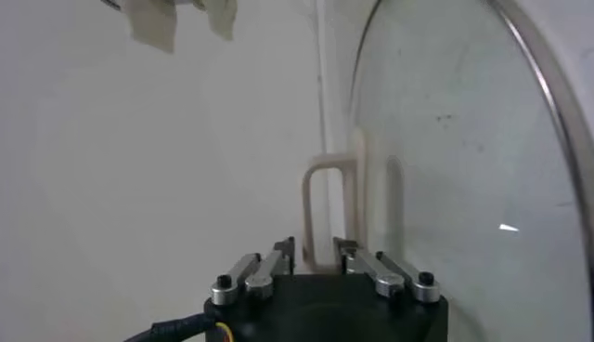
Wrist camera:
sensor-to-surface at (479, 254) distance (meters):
0.137
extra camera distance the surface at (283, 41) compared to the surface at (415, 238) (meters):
0.368
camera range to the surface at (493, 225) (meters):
0.125
